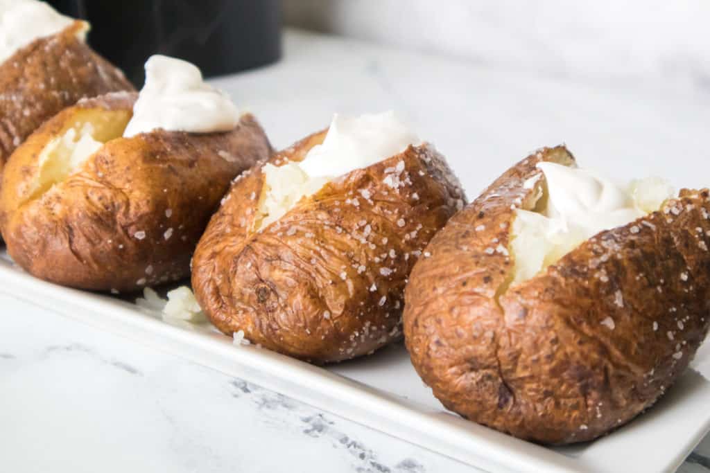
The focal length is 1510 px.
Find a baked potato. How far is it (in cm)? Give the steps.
Pixel: (324, 253)
Opposite edges: (206, 313), (457, 183)
Span in the image = sqrt((457 - 206)**2 + (313 - 183)**2) = 283 px
Real span ~ 9.5 cm
Depth = focal length * real span / span in the image = 1510 * 9.5 / 283 = 50.7 cm
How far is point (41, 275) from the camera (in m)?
0.556
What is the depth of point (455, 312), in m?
0.461
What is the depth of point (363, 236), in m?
0.502
